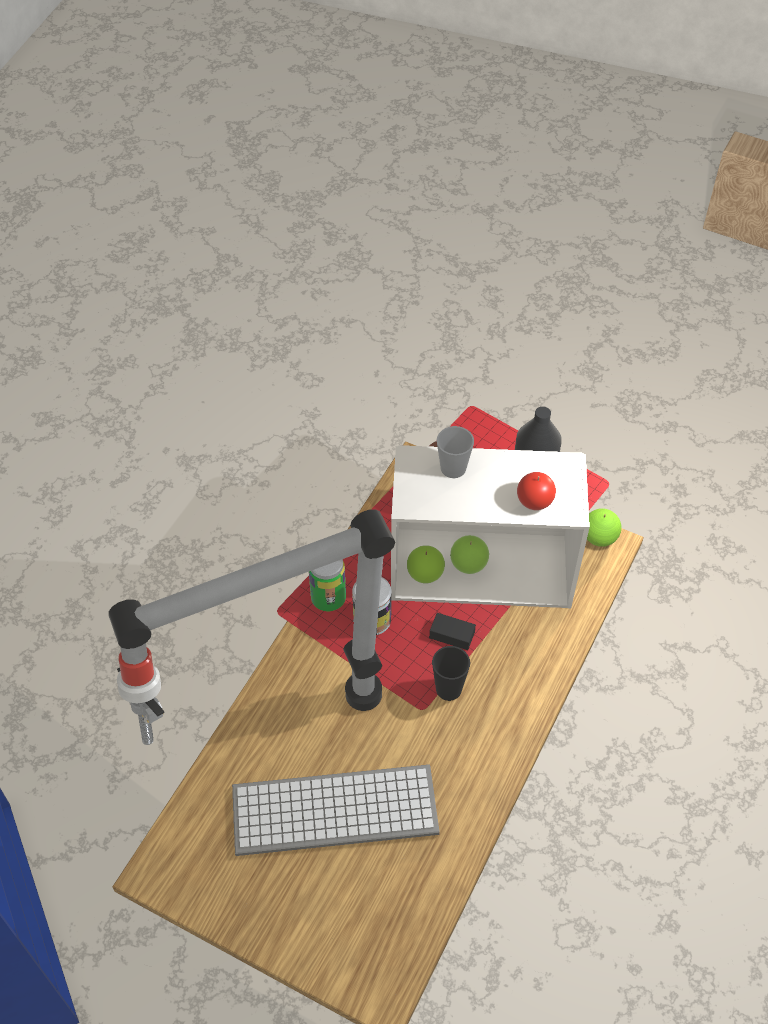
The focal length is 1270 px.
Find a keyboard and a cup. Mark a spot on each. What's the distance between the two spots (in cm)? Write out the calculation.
Keyboard: pixel (334, 810), depth ≈ 224.4 cm
Cup: pixel (450, 671), depth ≈ 239.4 cm
Difference in the image plane ≈ 31.1 cm
Depth difference = 239.4 - 224.4 = 15.0 cm
Straight-line distance = sqrt(difference in the image plane^2 + depth difference^2) = sqrt(31.1^2 + 15.0^2) = 34.5 cm
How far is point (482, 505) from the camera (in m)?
2.311
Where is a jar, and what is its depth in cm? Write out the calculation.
Position in the image: (328, 586)
Edge pixels: (310, 586), (345, 584)
Apparent span = sqrt((345 - 310)^2 + (586 - 584)^2) = 35 px
True span ≈ 6.7 cm
Depth = focal length * true span / apparent span = 1270 * 6.7 / 35 = 243.1 cm
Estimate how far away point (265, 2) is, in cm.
506.5
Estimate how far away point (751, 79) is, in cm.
467.3
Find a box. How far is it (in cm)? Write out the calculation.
Position in the image: (452, 631)
Edge pixels: (432, 625), (472, 637)
Apparent span = sqrt((472 - 432)^2 + (637 - 625)^2) = 42 px
True span ≈ 8.1 cm
Depth = focal length * true span / apparent span = 1270 * 8.1 / 42 = 244.9 cm
